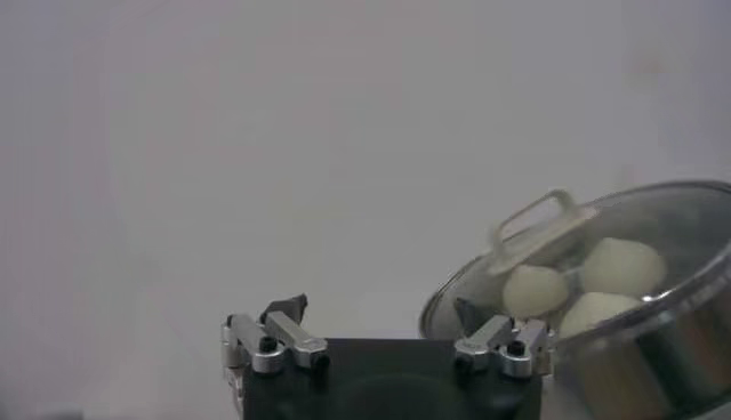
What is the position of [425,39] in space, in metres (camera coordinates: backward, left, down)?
(-0.563, -0.087, -0.259)

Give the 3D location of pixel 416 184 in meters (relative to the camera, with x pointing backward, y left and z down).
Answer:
(-0.577, -0.075, -0.042)

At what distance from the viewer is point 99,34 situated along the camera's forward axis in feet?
1.788

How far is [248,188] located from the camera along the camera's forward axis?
0.569 metres

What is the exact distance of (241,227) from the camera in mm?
573

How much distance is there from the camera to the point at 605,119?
0.577 meters

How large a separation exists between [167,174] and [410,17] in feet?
1.426

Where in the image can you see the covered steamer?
(641, 341)

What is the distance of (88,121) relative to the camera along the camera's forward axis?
1.819ft

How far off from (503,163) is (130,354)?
65.0cm

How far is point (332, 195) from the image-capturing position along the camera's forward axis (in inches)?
22.60

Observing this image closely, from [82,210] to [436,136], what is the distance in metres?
0.549

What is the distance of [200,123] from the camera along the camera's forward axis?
1.840 ft

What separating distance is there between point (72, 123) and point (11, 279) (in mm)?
253

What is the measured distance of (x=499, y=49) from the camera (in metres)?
0.567
